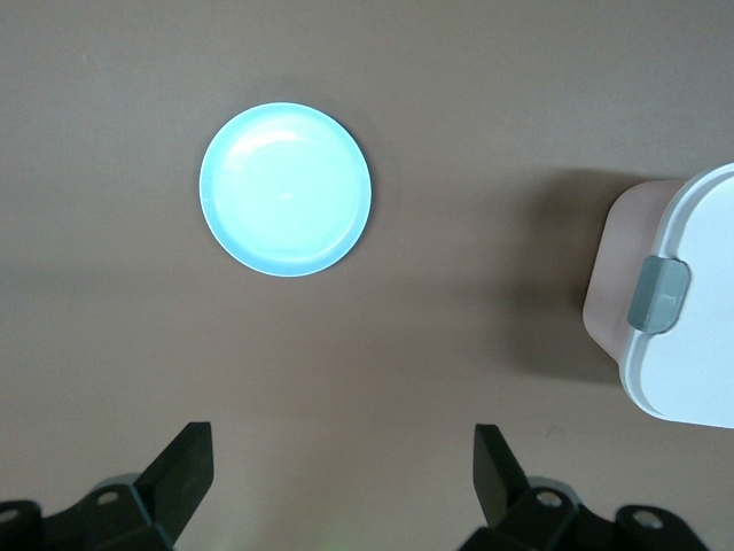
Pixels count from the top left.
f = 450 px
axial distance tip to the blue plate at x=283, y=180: 33.8 cm.
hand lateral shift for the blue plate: Left: 8.6 cm.
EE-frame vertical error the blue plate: Up: 14.3 cm.
